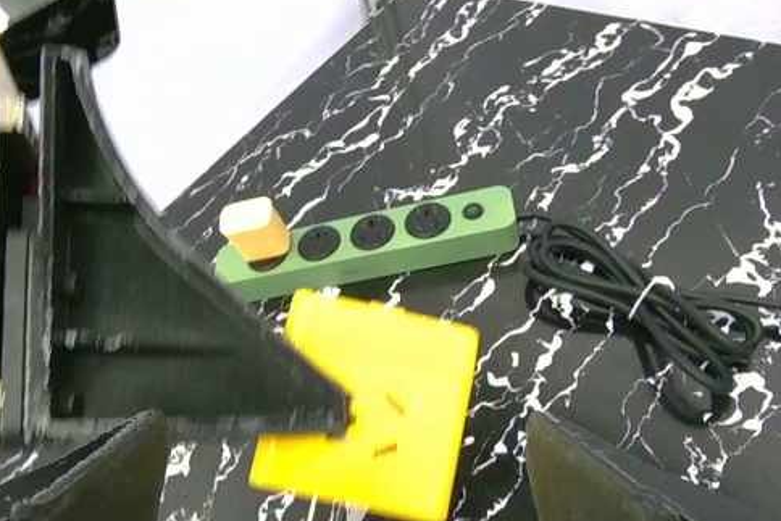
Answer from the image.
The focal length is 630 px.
**Question:** Tell me: right or left, which direction moves the gripper toward the green power strip?
**Answer:** Right.

**Question:** Determine whether a 15 centimetres forward translation of the gripper leaves the fingertips short of the point level with the green power strip.
**Answer:** Yep.

